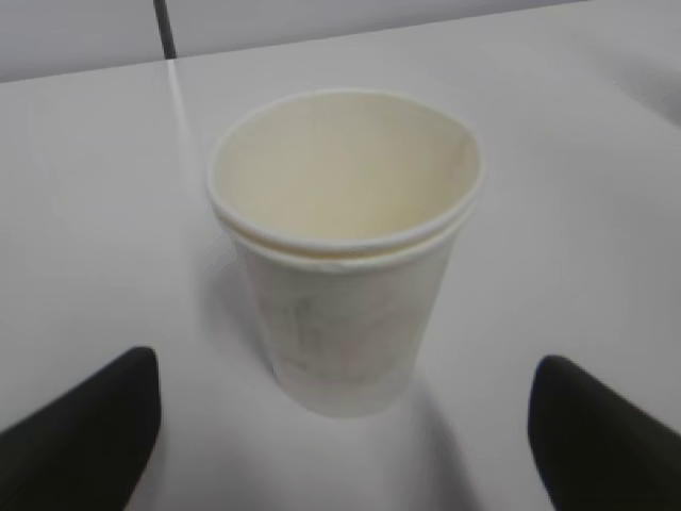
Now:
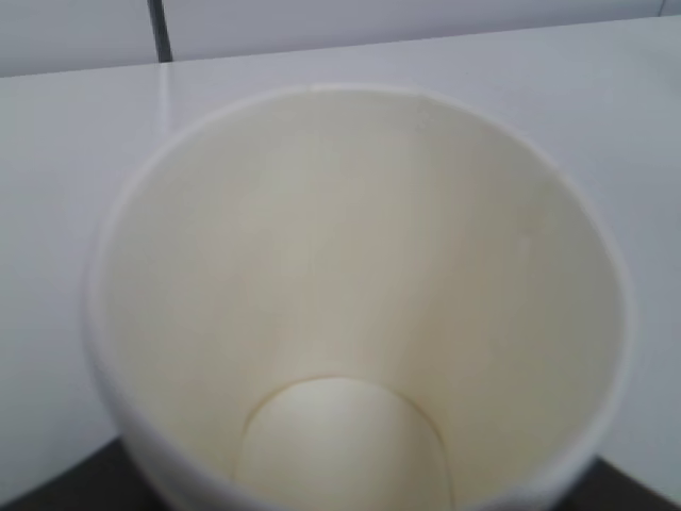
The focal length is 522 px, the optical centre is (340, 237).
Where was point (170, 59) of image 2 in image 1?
[175, 55]
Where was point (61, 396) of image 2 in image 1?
[153, 298]
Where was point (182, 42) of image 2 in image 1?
[185, 38]
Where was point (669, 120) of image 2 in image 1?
[578, 92]
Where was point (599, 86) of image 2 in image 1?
[526, 66]
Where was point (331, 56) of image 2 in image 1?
[309, 49]
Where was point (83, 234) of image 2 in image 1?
[139, 197]
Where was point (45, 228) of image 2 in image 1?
[110, 194]
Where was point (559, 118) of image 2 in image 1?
[492, 94]
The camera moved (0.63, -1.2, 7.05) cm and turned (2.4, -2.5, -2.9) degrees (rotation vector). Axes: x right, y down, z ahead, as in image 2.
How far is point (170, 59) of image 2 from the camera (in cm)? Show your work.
Same point in image 1: (175, 55)
Lens distortion: small
Corrected for the turn = (175, 55) rotated by (-2.4, 2.5, 2.9) degrees = (210, 74)
Shift in x = 210 - 170 = 40 px
Pixels from centre = 210 - 340 = -130 px
Depth = (focal length × move right - pixels from centre × move ahead) / shift = (522 × 0.63 - (-130) × 7.05) / 40 = (328.86 - (-916.5)) / 40 = 1245.36 / 40 = 31.1 cm
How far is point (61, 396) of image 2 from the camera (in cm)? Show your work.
Same point in image 1: (153, 298)
Lens distortion: small
Corrected for the turn = (153, 298) rotated by (-2.4, 2.5, 2.9) degrees = (174, 310)
Shift in x = 174 - 61 = 113 px
Pixels from centre = 174 - 340 = -166 px
Depth = (focal length × move right - pixels from centre × move ahead) / shift = (522 × 0.63 - (-166) × 7.05) / 113 = (328.86 - (-1170.3)) / 113 = 1499.16 / 113 = 13.3 cm
